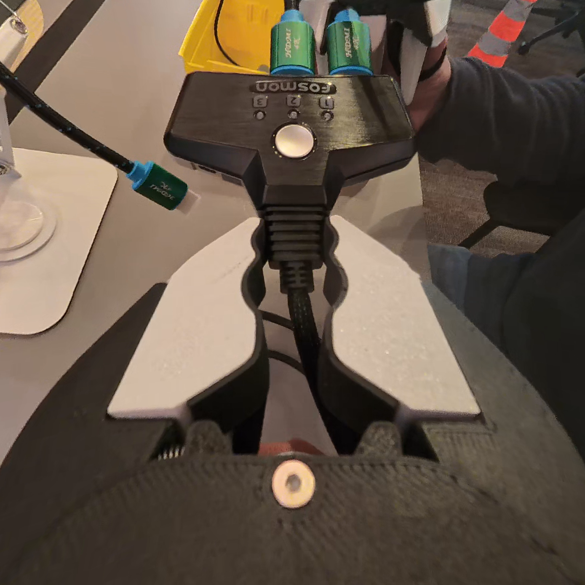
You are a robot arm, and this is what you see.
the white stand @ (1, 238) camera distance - 360 mm.
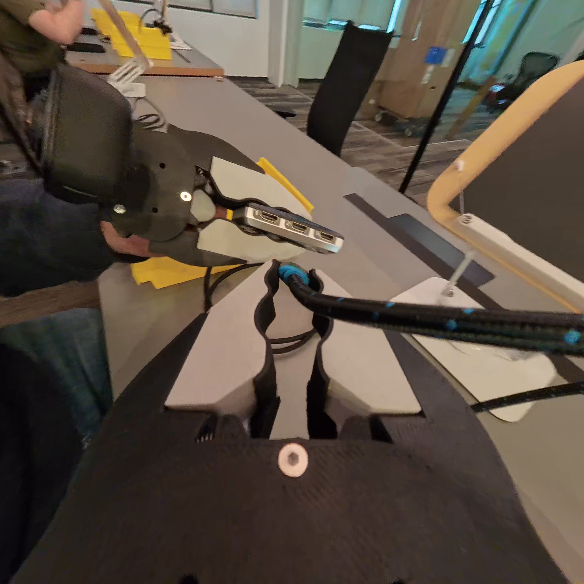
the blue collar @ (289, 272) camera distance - 133 mm.
